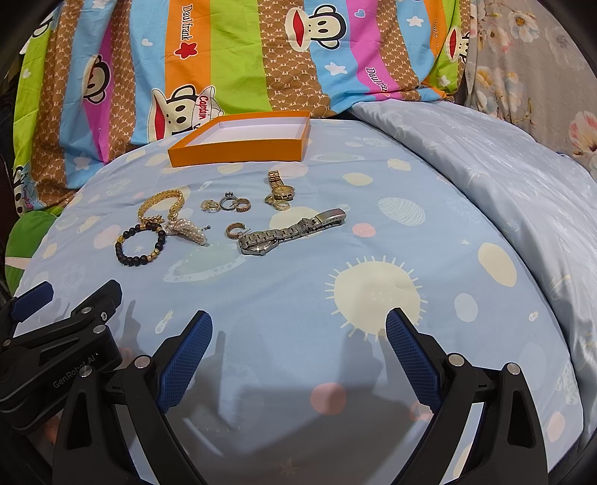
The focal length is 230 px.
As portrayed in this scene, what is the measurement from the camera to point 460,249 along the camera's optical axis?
0.17 metres

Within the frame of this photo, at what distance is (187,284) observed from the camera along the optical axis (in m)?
0.16

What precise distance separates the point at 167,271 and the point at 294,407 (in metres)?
0.14

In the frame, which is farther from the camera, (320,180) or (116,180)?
(116,180)

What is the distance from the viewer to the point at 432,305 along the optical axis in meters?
0.14

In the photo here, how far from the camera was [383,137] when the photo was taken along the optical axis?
388 mm

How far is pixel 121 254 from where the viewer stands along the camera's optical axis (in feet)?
0.57

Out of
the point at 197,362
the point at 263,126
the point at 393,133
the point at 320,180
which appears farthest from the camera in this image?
the point at 263,126

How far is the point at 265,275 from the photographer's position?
163mm

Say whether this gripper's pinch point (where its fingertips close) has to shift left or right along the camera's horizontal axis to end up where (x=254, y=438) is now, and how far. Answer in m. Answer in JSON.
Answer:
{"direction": "left", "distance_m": 0.025}

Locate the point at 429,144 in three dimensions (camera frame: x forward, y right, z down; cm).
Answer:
(29.2, 20.2, -16.7)

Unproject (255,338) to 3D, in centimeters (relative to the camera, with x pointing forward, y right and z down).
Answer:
(13.0, -2.6, 5.3)

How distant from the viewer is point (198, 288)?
15.5cm

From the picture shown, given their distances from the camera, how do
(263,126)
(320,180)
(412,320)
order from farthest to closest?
(263,126) → (320,180) → (412,320)

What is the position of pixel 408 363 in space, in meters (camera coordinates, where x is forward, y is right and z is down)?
(0.083, 0.047, 0.048)

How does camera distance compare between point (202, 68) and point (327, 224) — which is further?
point (202, 68)

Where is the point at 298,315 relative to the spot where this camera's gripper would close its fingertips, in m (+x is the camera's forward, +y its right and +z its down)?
(0.012, -0.002, 0.004)

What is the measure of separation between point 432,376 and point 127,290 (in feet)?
0.69

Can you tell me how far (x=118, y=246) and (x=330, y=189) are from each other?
23.6 centimetres

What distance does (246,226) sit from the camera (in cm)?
20.2

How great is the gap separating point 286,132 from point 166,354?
417 millimetres

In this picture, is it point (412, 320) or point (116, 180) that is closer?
point (412, 320)

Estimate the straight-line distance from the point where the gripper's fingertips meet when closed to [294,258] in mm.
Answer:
54

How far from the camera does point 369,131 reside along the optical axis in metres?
0.41

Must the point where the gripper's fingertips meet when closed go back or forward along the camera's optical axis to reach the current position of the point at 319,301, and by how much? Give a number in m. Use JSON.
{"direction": "forward", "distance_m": 0.019}

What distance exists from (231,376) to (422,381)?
0.10 meters

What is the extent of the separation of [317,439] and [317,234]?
0.495 feet
